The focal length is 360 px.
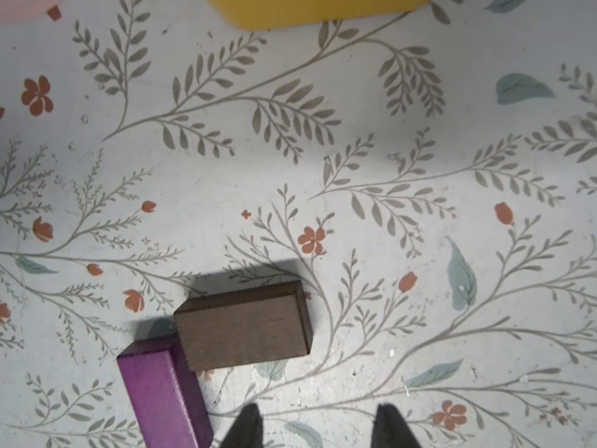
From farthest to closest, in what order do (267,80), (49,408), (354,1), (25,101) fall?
(49,408), (25,101), (267,80), (354,1)

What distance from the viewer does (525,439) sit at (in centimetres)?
16.8

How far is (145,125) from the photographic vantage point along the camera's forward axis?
168mm

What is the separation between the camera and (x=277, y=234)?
0.553ft

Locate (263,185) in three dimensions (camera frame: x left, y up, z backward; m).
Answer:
(0.015, 0.017, -0.165)

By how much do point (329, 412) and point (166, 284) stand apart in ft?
0.336

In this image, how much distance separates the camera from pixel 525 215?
0.147 meters

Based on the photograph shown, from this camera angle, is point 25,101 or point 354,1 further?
point 25,101

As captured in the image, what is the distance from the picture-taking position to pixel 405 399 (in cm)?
17.4

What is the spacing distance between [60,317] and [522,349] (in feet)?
0.762

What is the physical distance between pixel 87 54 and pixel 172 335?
129 millimetres

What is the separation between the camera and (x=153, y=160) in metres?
0.171

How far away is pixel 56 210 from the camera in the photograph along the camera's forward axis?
0.606ft

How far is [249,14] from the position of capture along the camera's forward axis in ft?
0.438

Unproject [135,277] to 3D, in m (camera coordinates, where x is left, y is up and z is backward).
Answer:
(0.081, -0.025, -0.185)

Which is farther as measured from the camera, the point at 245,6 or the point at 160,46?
the point at 160,46

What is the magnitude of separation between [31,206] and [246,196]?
110 millimetres

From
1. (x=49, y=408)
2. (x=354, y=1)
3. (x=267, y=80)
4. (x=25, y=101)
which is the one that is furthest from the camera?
(x=49, y=408)

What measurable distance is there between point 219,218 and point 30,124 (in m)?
0.098

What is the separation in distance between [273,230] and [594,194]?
0.140 m

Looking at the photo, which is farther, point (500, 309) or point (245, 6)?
point (500, 309)

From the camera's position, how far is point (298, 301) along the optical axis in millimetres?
160

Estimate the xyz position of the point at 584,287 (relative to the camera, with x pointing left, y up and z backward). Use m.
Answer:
(-0.127, -0.026, -0.149)
